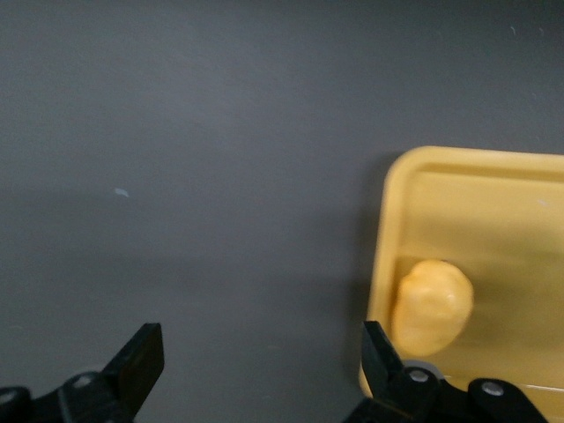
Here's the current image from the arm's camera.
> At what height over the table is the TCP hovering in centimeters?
Approx. 18.4 centimetres.
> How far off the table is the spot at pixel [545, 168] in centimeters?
Approx. 2.4 centimetres.
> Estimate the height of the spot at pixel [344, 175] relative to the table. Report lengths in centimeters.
Approx. 0.0 centimetres.
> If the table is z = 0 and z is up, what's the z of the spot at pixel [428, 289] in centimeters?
Approx. 4.5 centimetres.
